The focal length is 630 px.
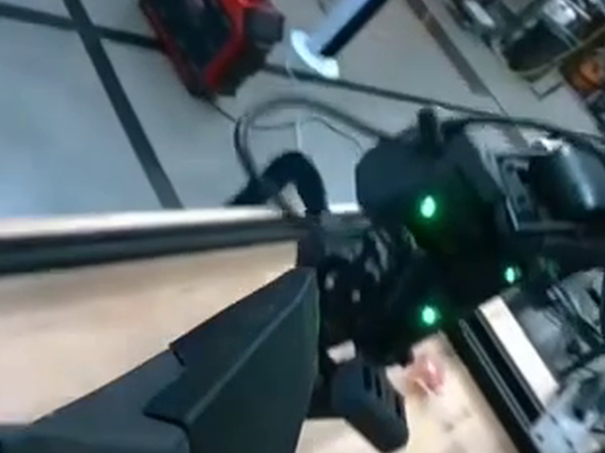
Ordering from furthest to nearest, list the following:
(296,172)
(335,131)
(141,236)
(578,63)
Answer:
(578,63) > (335,131) > (296,172) > (141,236)

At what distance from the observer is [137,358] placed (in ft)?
1.49

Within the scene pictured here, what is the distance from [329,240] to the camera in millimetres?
396

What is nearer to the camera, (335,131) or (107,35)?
(107,35)

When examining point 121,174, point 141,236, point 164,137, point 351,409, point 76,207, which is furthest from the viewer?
point 164,137

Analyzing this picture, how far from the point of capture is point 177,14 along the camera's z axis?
7.299 ft

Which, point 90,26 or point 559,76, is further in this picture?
point 559,76

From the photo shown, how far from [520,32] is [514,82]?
1.277ft

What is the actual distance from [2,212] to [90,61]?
0.69m

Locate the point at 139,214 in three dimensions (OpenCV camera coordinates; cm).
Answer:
(-12.5, -1.0, 52.3)

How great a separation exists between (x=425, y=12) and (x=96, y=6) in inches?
128.09

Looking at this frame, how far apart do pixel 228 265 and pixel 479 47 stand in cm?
468.8

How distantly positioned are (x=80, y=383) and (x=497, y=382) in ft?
1.49

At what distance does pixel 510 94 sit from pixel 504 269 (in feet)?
14.97

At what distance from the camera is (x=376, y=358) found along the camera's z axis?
387mm

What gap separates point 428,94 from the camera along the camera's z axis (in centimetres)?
388.6

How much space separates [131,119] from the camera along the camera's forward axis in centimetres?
199.8

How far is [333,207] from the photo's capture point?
709 millimetres

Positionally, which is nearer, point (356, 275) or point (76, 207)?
point (356, 275)

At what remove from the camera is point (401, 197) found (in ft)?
1.15

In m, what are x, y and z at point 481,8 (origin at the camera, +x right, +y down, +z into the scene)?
(1.402, -1.716, 4.727)

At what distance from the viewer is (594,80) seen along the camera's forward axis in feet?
14.27

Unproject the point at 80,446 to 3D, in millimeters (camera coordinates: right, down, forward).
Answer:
(-14, 15, 46)
